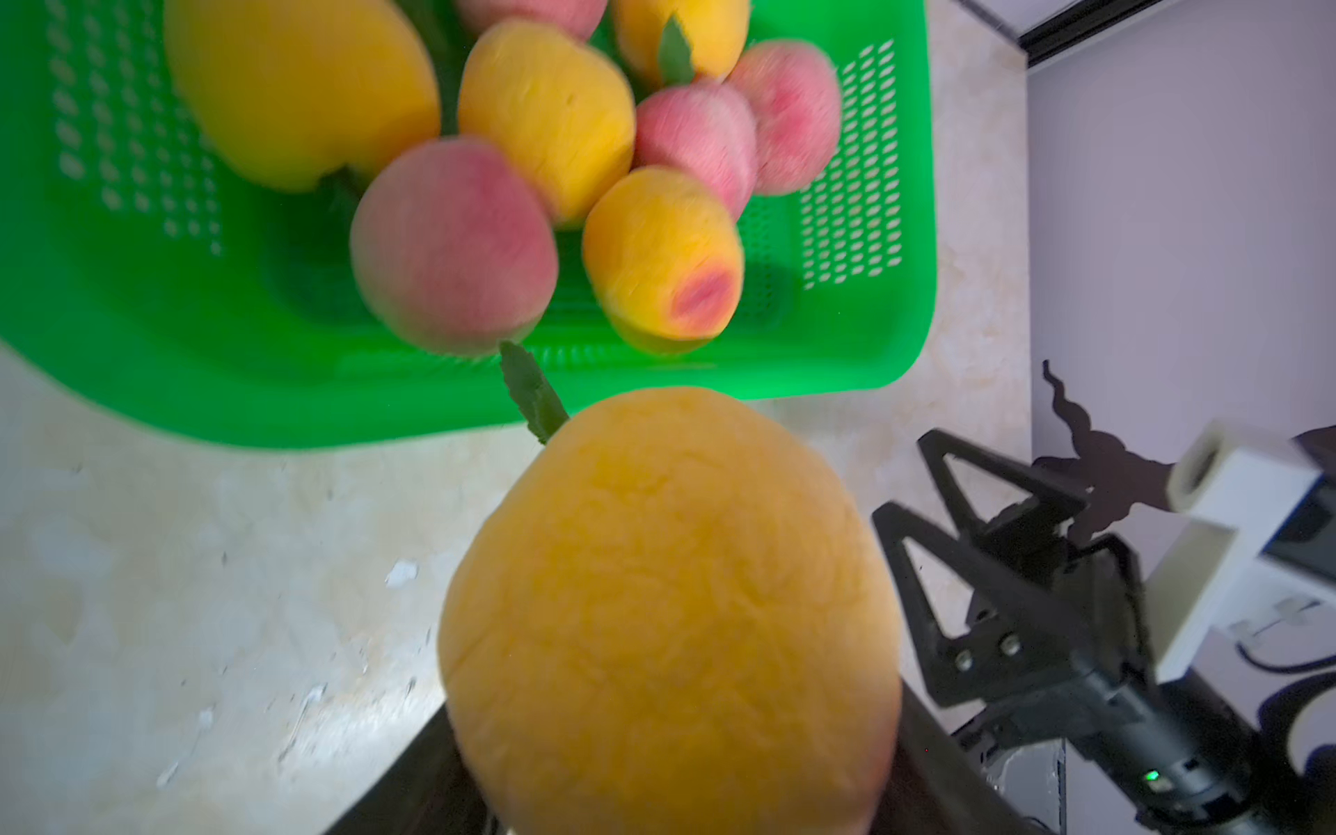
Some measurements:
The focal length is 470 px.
- object width the peach seen at column 452, row 241 (millimetres): 68
- the peach seen at column 452, row 241 camera range (millimetres): 150
